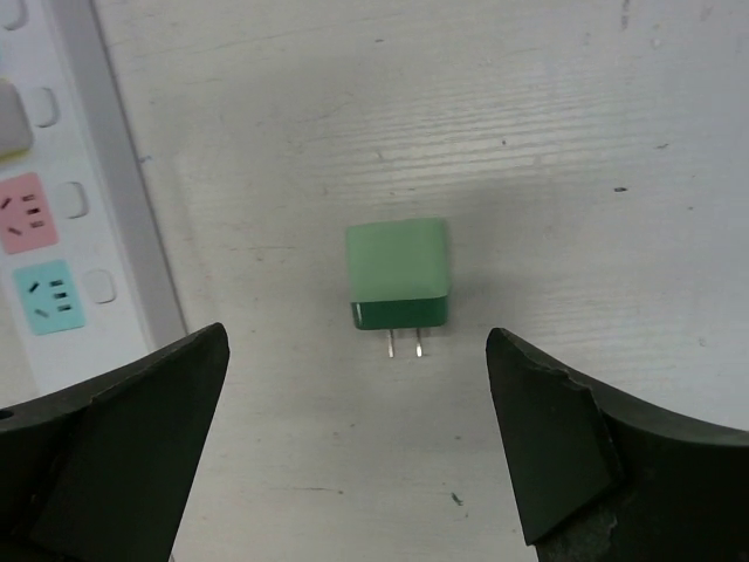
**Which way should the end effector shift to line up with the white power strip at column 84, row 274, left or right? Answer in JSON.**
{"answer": "left"}

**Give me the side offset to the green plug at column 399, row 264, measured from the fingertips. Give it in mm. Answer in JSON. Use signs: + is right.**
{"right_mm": 16}

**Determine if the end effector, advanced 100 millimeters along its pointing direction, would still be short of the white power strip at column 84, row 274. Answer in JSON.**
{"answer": false}

